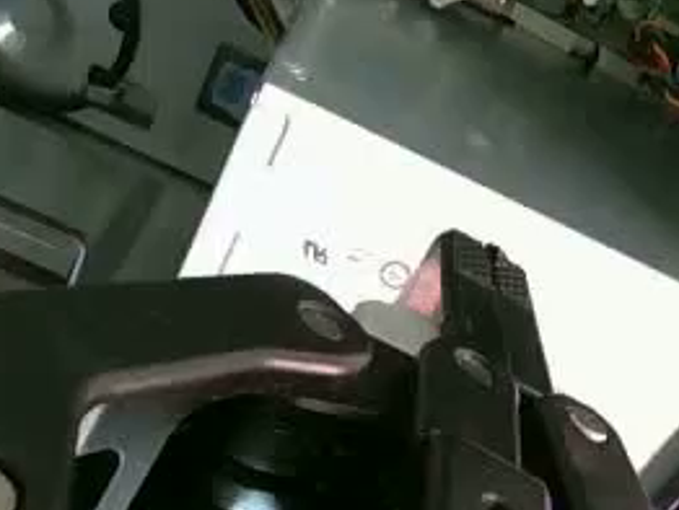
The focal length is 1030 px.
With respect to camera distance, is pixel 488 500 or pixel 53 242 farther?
pixel 53 242

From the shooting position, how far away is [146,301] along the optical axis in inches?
4.09

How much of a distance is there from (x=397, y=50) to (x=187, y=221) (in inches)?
4.70

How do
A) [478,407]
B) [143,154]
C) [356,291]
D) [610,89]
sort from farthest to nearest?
[143,154] → [610,89] → [356,291] → [478,407]

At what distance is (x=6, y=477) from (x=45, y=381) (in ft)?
0.041

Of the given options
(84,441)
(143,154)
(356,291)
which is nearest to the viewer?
(84,441)

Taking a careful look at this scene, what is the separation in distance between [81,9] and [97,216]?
74 millimetres

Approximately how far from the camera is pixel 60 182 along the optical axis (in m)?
0.332

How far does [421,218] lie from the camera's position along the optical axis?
20.9cm

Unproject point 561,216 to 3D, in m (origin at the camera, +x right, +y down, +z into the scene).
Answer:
(0.046, -0.008, 0.211)

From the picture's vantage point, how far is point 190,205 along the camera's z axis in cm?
35.9

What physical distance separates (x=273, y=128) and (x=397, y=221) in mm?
31

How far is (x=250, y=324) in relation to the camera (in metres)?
0.107

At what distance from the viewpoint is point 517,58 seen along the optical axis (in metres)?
0.303

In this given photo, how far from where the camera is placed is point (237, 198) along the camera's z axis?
0.211m

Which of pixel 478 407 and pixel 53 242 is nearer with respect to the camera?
pixel 478 407

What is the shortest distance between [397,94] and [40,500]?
6.62 inches

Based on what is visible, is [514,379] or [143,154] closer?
[514,379]

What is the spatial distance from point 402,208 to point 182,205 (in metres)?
0.161

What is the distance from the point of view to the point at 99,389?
0.291ft

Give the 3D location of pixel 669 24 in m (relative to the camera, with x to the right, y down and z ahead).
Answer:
(0.103, -0.071, 0.321)

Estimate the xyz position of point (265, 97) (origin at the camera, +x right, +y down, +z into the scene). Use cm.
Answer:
(-1.4, -3.0, 20.1)

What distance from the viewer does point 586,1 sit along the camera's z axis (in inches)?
12.35
